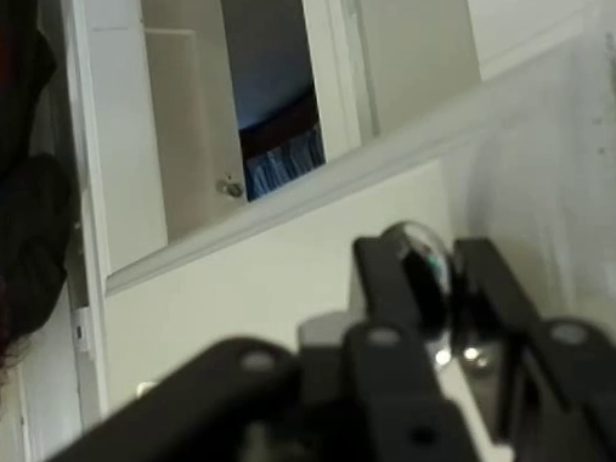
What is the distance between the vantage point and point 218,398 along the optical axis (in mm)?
111

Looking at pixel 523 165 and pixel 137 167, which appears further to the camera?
pixel 137 167

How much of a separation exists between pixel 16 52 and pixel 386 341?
1.69 meters

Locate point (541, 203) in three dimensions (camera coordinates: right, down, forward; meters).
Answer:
(0.045, -0.005, 0.176)

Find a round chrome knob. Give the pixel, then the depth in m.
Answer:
[420,237], 0.180 m

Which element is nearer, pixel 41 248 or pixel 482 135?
pixel 482 135

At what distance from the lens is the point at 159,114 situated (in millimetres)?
3182

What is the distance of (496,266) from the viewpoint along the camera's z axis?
15.4cm

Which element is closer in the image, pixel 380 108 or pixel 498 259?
pixel 498 259

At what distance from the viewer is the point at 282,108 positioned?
486.9cm

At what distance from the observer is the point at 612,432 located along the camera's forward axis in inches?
3.94

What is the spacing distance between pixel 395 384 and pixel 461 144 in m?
0.09

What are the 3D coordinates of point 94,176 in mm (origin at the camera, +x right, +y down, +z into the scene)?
(-407, -103, 1674)

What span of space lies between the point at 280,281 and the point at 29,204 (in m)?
1.45

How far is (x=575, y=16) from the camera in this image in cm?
60.2

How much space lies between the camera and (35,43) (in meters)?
1.71

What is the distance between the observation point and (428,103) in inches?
29.58

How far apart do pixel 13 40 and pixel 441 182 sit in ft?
5.30
